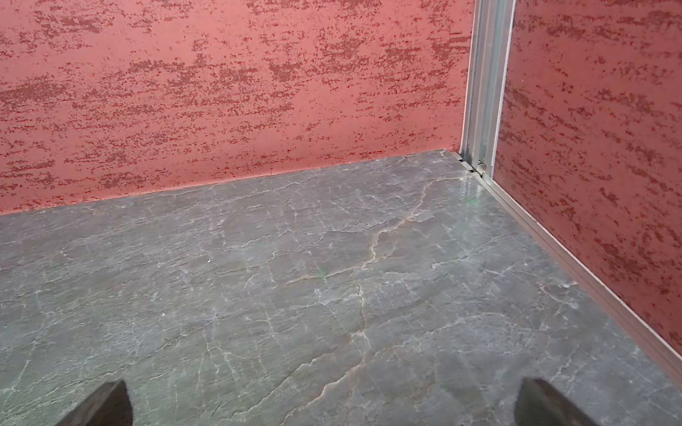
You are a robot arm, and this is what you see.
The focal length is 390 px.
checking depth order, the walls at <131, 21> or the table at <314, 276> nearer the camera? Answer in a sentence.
Of the walls at <131, 21> and the table at <314, 276>, the camera is closer to the table.

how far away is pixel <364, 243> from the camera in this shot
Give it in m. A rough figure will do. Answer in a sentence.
The distance between the lens and pixel <364, 243> is 0.37 m.

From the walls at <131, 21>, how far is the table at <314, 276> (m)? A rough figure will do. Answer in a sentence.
The segment joining the walls at <131, 21> and the table at <314, 276> has a length of 0.31 m.

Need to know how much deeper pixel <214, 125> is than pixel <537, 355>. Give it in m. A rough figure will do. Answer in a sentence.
From the camera, pixel <214, 125> is more distant than pixel <537, 355> by 0.19 m.

